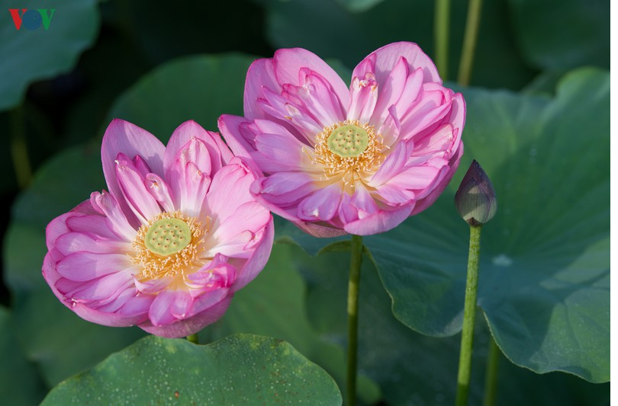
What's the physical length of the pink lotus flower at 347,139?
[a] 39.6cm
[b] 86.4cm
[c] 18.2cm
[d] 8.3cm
[c] 18.2cm
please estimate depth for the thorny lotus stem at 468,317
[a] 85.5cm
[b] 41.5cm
[a] 85.5cm
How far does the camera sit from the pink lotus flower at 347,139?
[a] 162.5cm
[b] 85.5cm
[b] 85.5cm
